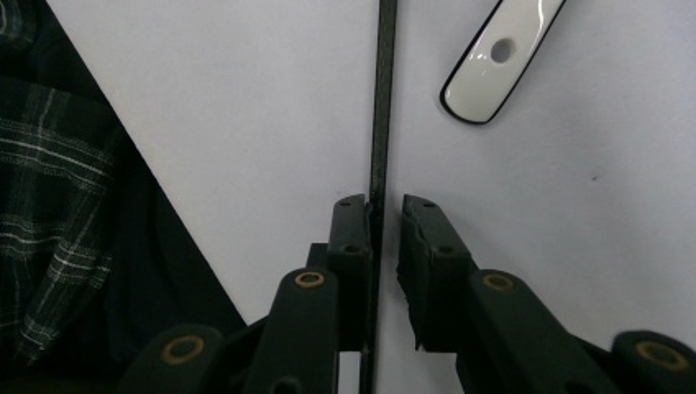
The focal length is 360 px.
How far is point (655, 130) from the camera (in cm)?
9.7
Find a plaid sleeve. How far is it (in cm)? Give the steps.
Position in the image: (64, 140)
Endpoints: (64, 94), (64, 329)
Size in pixels = 329 - 94 = 235 px
True size ≈ 13.4 cm
Distance = focal length × true size / size in pixels = 360 × 13.4 / 235 = 20.5 cm
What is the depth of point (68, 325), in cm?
20.6
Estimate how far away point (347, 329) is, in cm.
7.1
